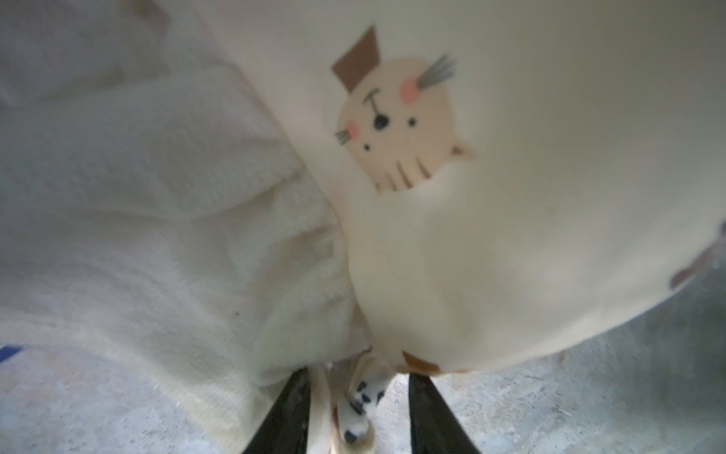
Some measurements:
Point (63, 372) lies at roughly 9.7cm from the camera.
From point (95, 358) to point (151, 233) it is 5.6cm.
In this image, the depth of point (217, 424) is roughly 10.8cm.
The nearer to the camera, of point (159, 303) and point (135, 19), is point (135, 19).
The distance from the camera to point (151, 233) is 8.7cm.
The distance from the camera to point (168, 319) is 9.4cm.
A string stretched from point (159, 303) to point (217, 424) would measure 5.6cm.
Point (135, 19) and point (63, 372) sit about 12.1cm from each other.
